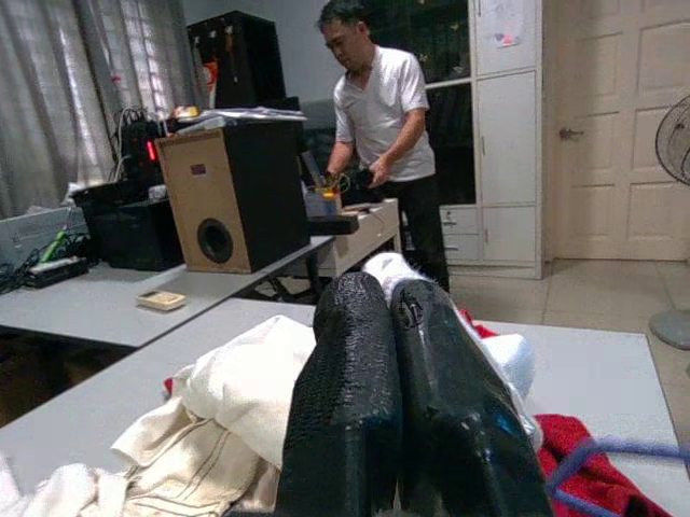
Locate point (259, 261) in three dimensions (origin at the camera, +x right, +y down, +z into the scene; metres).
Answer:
(-0.210, -0.007, 1.033)

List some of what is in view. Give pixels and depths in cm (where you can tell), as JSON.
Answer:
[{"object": "person", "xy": [383, 98]}, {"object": "white garment", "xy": [260, 388], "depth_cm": 24.7}]

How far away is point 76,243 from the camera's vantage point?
49.56 inches

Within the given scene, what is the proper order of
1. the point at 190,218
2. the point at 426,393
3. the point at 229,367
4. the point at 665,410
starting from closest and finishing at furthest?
the point at 426,393
the point at 229,367
the point at 665,410
the point at 190,218

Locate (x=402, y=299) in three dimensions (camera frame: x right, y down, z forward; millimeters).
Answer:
(10, 7, 83)

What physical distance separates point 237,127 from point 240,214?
191 millimetres

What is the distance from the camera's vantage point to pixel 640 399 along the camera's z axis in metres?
0.453

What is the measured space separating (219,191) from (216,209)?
0.153ft

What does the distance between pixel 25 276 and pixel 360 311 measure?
135.2cm

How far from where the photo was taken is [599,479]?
0.955 feet

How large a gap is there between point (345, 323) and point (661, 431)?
0.468 meters

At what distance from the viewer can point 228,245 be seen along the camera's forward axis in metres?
1.020

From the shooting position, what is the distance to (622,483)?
0.294 metres

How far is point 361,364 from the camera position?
0.208ft

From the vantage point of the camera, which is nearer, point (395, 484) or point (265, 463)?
point (395, 484)

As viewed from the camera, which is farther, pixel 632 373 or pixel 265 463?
pixel 632 373

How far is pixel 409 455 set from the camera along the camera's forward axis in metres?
0.062

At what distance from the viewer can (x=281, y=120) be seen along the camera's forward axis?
1.068m
